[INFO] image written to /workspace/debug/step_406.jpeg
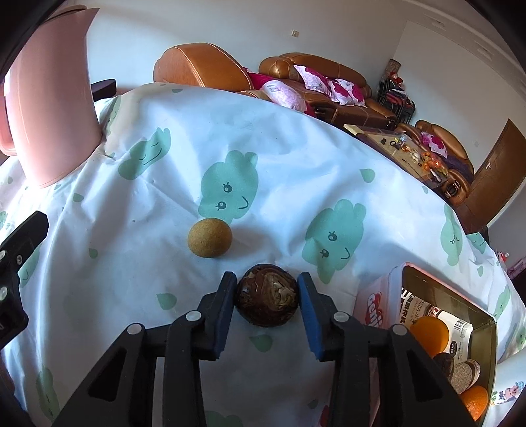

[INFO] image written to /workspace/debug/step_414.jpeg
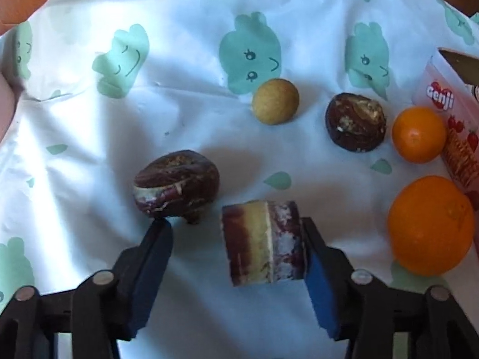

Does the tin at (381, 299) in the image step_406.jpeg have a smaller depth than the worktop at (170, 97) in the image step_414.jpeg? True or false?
true
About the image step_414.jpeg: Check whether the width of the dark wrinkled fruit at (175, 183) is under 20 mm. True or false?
false
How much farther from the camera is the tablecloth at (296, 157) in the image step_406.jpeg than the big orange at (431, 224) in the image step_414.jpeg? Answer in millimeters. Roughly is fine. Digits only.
58
